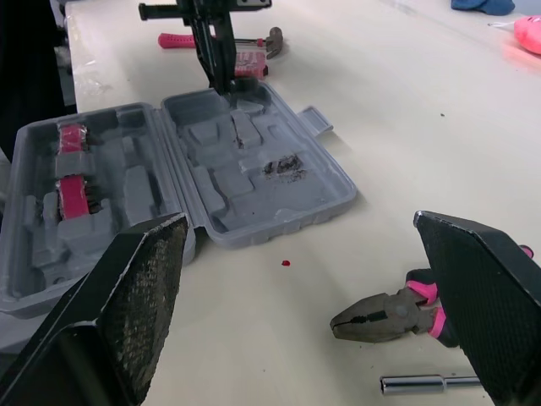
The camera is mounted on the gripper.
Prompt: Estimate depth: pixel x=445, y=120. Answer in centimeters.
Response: Looks like 34.9 centimeters.

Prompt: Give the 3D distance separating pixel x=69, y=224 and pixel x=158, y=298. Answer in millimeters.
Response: About 197 millimeters.

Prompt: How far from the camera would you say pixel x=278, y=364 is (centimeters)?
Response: Maybe 18.7 centimeters.

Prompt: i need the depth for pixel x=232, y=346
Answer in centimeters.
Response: 19.3 centimeters or so.

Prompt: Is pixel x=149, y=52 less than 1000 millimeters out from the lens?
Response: yep

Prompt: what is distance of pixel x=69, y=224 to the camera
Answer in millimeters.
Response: I'd say 234 millimeters.

